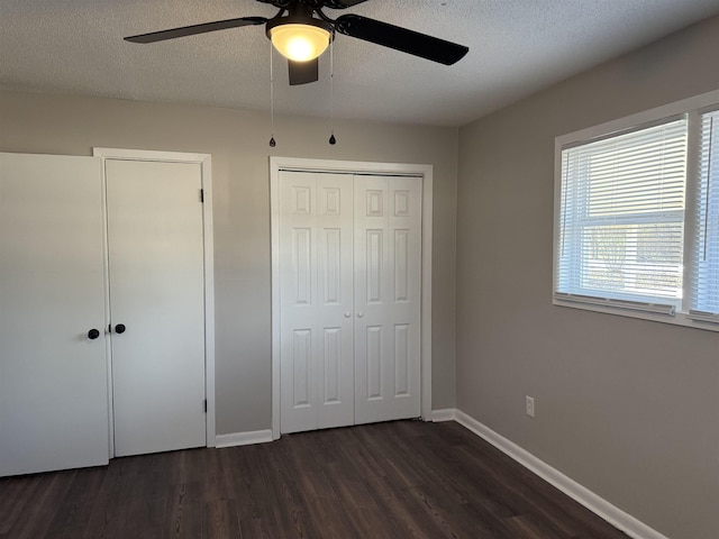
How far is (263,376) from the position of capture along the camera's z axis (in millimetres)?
3389

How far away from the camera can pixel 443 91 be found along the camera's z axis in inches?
113

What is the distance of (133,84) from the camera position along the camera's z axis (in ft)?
9.03

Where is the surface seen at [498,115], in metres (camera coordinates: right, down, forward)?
(1.00, -1.11, 3.28)

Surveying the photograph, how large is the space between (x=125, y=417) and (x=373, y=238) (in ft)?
7.21

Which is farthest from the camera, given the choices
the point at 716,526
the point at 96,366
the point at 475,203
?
the point at 475,203

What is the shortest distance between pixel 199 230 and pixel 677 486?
308 centimetres

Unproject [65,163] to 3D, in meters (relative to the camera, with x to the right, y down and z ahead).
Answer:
(-1.85, -0.67, 2.86)

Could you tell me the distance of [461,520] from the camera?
7.89 feet

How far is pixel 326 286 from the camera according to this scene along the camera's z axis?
11.7ft

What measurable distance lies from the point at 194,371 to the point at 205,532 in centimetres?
118

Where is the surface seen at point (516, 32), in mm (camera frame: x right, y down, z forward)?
(707, -1072, 2055)

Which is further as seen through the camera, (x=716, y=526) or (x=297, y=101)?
(x=297, y=101)

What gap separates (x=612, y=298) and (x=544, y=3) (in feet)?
4.78

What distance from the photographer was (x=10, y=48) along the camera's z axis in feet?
7.35

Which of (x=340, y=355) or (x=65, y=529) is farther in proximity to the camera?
(x=340, y=355)

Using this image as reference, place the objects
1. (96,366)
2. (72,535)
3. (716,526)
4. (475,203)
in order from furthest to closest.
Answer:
(475,203) > (96,366) > (72,535) > (716,526)

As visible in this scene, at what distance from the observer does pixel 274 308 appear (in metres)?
3.39

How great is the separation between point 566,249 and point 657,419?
3.27ft

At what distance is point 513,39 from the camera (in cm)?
213

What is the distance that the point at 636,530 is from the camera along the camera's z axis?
7.37 feet

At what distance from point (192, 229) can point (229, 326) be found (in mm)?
735
